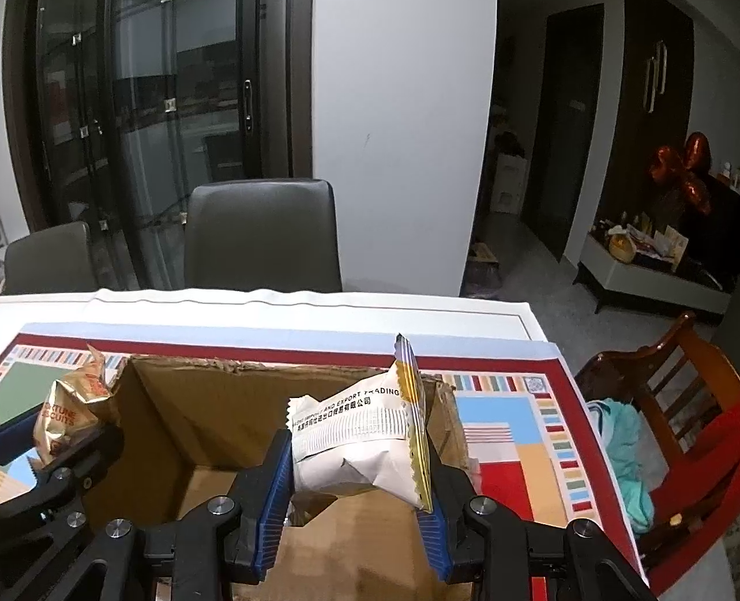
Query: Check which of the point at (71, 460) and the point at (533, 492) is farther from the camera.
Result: point at (533, 492)
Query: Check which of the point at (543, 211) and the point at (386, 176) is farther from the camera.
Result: point at (543, 211)
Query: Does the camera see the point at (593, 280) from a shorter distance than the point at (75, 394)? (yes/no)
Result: No.
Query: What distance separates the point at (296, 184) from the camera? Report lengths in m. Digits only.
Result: 0.794
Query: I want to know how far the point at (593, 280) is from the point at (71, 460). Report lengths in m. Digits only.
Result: 2.534
